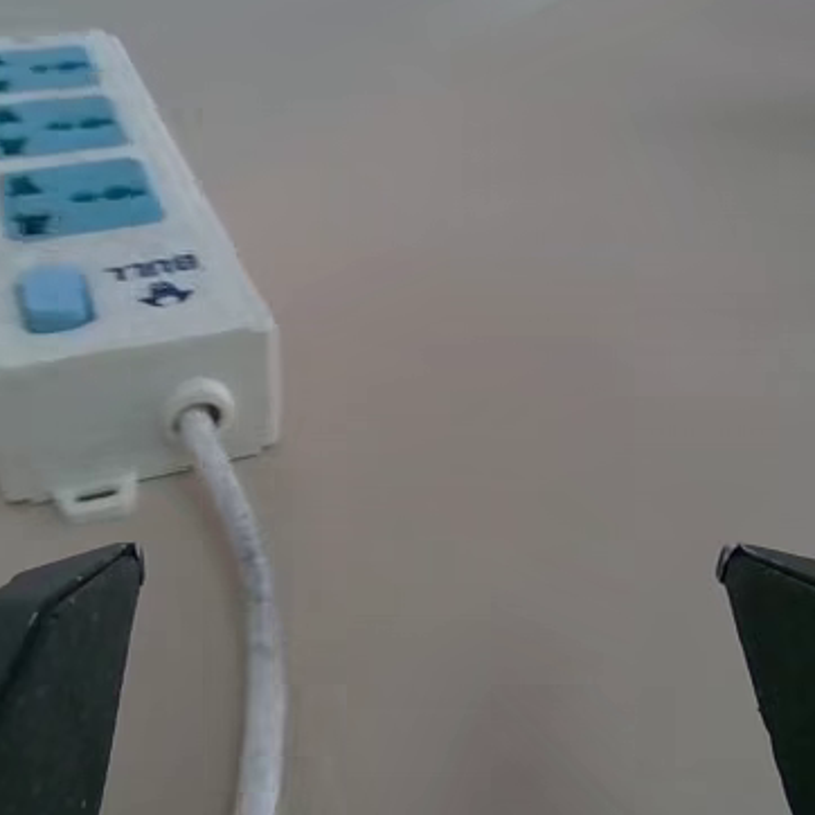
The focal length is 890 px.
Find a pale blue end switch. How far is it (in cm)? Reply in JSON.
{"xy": [55, 291], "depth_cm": 16.4}
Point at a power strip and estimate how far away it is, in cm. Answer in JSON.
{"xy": [113, 314], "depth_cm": 16.4}
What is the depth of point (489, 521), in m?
0.18
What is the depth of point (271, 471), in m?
0.19
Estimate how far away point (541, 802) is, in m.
0.13
